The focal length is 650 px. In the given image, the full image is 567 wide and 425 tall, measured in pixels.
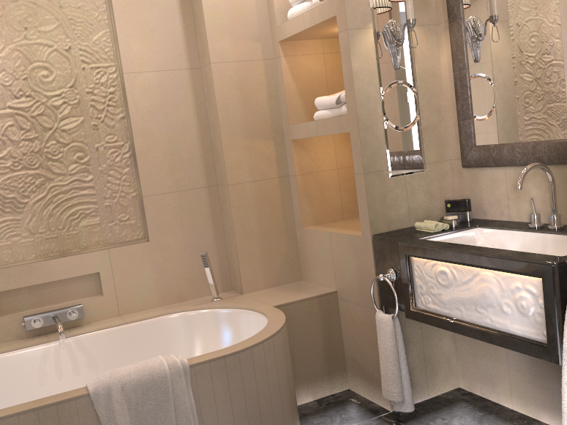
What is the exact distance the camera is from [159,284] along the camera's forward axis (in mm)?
3473

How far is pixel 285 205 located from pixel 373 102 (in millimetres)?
904

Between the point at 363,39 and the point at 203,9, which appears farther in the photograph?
the point at 203,9

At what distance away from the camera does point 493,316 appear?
7.52 feet

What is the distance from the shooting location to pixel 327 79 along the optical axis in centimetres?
361

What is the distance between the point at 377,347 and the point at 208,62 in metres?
1.69

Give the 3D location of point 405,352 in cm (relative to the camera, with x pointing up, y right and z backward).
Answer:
(-61, 53, -282)

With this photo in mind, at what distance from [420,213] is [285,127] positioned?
93cm

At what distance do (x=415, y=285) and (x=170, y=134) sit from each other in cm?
156

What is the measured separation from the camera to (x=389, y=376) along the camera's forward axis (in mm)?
2815

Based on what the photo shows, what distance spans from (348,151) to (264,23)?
33.1 inches

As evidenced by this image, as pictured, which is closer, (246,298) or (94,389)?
(94,389)

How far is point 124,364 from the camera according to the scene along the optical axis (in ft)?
10.4

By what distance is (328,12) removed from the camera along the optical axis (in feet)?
9.80

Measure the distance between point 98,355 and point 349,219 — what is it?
1.53m

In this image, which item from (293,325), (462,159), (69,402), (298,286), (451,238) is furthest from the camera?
(298,286)

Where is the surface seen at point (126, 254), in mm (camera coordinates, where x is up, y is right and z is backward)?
(-218, -822, -3389)

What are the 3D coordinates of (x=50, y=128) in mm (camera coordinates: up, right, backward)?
(417, -1153, -3228)

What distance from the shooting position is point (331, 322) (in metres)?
3.33

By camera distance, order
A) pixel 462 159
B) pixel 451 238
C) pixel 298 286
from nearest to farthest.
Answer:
pixel 451 238 < pixel 462 159 < pixel 298 286

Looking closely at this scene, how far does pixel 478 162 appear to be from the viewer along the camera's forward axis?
2.92 m

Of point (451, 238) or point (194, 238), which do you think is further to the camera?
point (194, 238)

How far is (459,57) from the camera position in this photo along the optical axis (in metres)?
2.92
